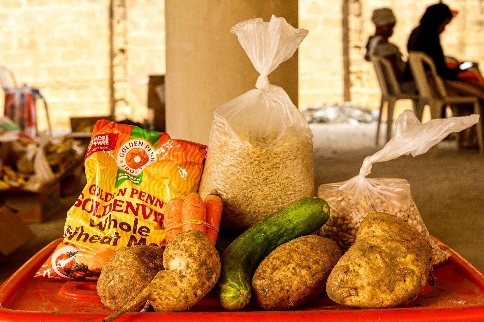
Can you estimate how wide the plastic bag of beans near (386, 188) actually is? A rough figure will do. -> 18 cm
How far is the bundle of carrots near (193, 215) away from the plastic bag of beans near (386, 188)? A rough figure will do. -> 29 cm
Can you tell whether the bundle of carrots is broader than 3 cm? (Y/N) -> Y
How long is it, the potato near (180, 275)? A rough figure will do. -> 16 cm
